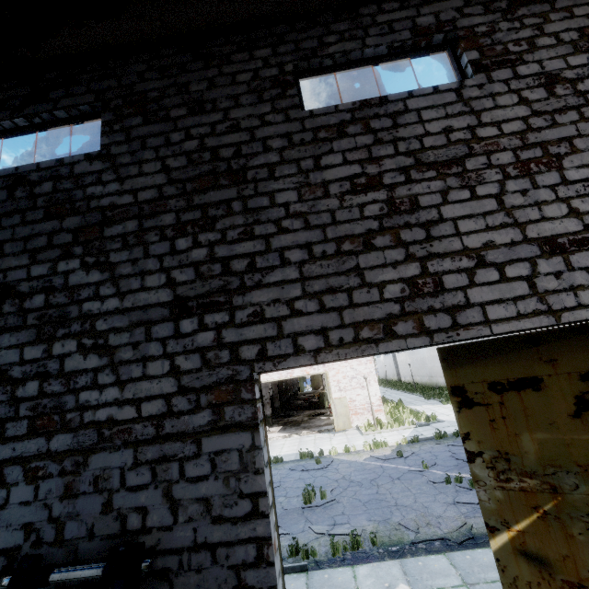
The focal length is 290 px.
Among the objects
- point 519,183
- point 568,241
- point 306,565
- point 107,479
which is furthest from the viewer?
point 306,565

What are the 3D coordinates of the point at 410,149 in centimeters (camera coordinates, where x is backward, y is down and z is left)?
(-461, -227, -182)

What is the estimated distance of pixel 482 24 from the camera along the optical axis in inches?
202

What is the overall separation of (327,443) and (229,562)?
50.8 ft

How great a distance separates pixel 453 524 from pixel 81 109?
40.1 ft

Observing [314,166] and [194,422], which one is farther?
[314,166]

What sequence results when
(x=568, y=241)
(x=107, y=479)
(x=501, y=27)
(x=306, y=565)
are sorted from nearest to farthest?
(x=107, y=479)
(x=568, y=241)
(x=501, y=27)
(x=306, y=565)

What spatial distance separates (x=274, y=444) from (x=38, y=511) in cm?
1748

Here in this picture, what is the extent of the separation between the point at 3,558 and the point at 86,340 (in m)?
2.71

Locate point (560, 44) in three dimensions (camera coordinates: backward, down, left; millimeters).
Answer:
(-4887, -4146, -4421)

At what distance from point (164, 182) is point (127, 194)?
63 cm

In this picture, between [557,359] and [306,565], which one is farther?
[306,565]

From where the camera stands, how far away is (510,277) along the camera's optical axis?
13.1 feet

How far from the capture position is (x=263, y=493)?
3.58 meters

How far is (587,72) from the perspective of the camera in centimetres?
471

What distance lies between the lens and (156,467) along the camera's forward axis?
12.3 ft

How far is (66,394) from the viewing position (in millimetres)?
4070

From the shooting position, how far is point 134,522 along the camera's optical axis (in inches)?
142

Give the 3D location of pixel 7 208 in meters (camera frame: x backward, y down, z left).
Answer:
(-4.93, -1.44, 4.80)

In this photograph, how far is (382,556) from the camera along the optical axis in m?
6.62

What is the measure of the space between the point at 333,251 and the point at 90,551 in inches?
192

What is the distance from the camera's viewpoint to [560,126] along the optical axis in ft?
14.8

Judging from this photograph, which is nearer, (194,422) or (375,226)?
(194,422)
